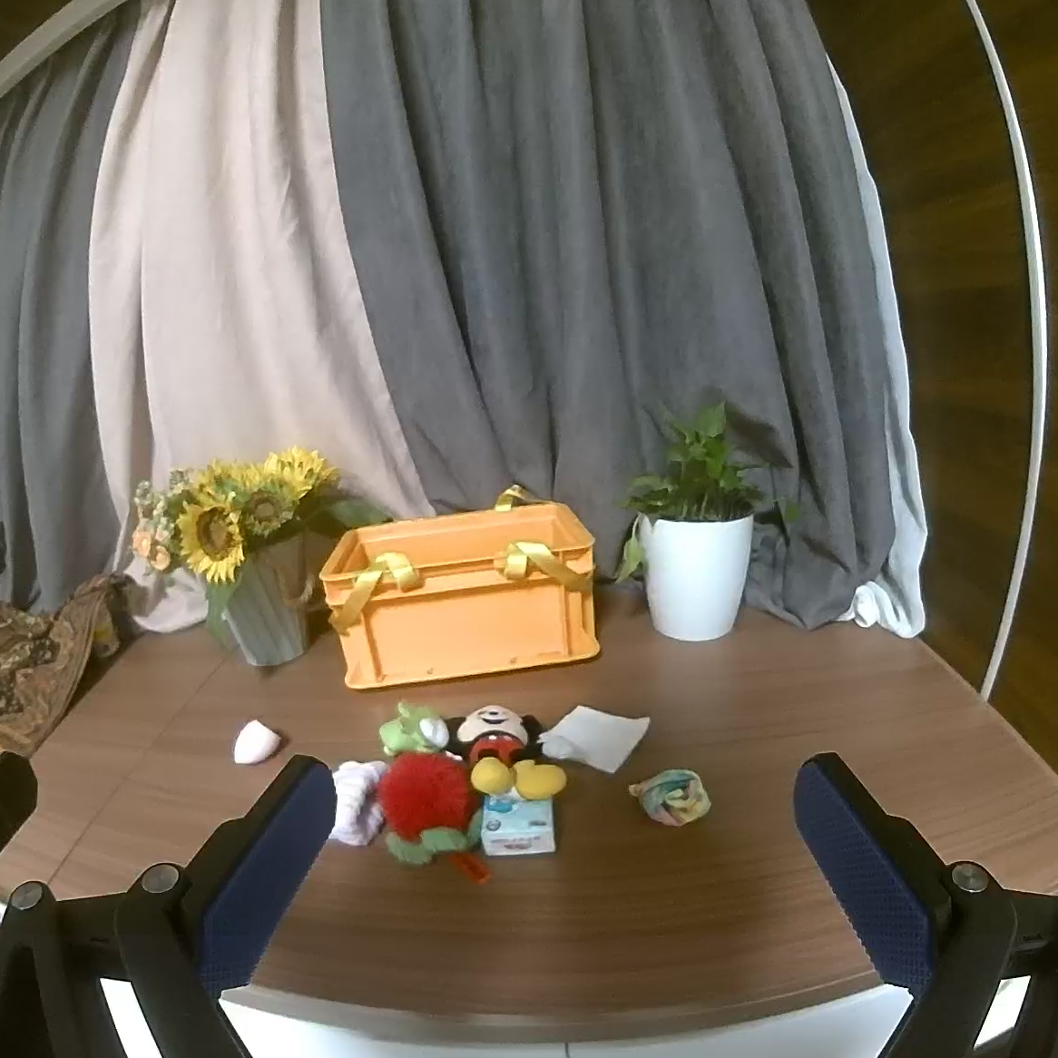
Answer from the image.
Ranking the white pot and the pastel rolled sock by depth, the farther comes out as the white pot.
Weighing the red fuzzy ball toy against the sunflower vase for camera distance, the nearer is the red fuzzy ball toy.
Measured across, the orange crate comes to 27.0 centimeters.
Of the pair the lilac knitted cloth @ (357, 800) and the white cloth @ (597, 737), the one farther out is the white cloth.
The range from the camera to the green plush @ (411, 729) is 47.5 centimeters.
